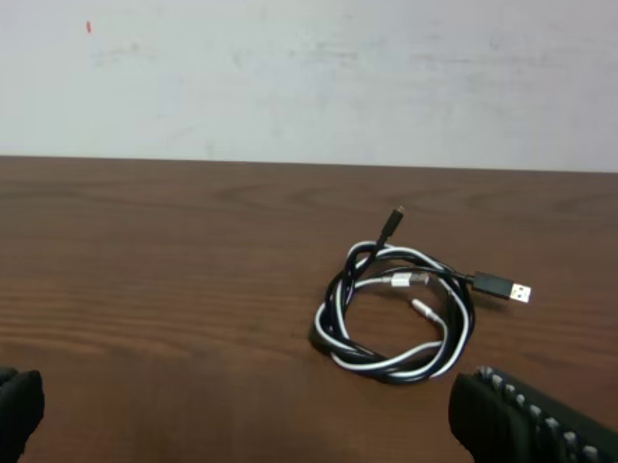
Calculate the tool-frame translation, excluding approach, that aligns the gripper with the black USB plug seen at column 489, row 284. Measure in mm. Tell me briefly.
Go 184 mm to the right and 115 mm down.
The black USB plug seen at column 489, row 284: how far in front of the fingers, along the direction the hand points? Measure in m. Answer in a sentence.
The remaining forward travel before the fingers are even with the black USB plug seen at column 489, row 284 is 0.223 m.
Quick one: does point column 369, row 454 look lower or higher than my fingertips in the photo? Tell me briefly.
In the photo, point column 369, row 454 appears lower than the fingertips.
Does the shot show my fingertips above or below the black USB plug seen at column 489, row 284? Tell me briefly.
The fingertips appear below the black USB plug seen at column 489, row 284 in the shot.
